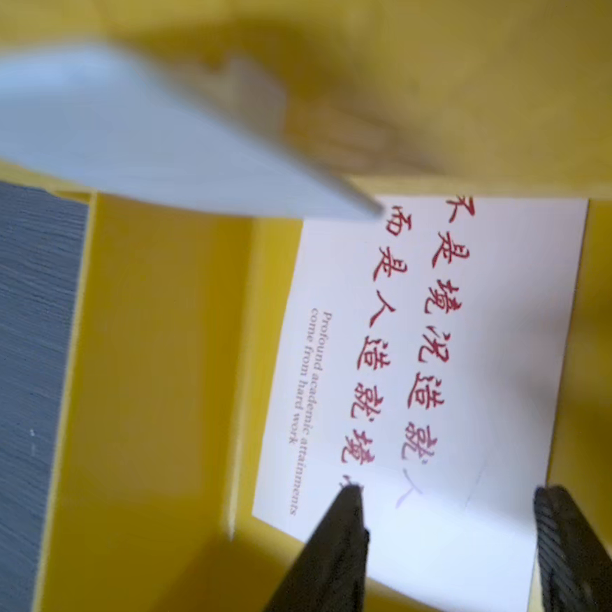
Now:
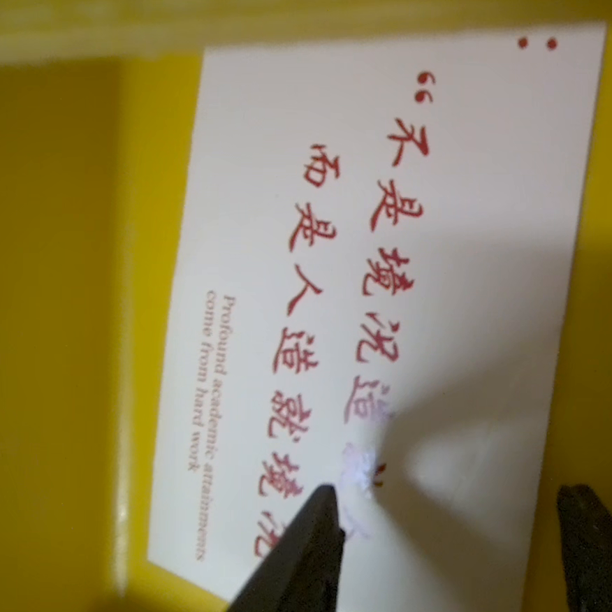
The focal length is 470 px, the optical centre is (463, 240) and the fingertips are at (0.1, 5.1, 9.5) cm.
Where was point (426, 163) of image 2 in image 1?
[473, 221]
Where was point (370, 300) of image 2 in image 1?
[430, 317]
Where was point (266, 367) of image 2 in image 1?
[352, 365]
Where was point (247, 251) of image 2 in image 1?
[341, 280]
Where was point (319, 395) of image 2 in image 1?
[390, 386]
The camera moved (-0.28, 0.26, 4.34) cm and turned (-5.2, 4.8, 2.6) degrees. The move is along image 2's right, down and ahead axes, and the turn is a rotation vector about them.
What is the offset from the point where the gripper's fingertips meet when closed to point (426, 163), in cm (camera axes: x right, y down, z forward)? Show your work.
In image 1: (473, 221)
Lens distortion: small, but non-square pixels can throw off triangulation
Depth by eye ≈ 10.7 cm
Right of the camera ≈ -0.8 cm
Down from the camera ≈ -1.6 cm
From the fingertips = (right, down, depth) − fingertips = (-0.8, -1.6, 10.7) − (0.1, 5.1, 9.5) = (-0.9, -6.7, 1.2) cm
Would the fingertips close on that exact spot? no
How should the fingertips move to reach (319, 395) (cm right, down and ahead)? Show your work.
In image 1: (390, 386)
Lens distortion: small, but non-square pixels can throw off triangulation
Depth by eye ≈ 11.3 cm
Right of the camera ≈ -3.4 cm
Down from the camera ≈ 3.5 cm
From the fingertips = (right, down, depth) − fingertips = (-3.4, 3.5, 11.3) − (0.1, 5.1, 9.5) = (-3.5, -1.6, 1.8) cm
Would the fingertips close on that exact spot? no
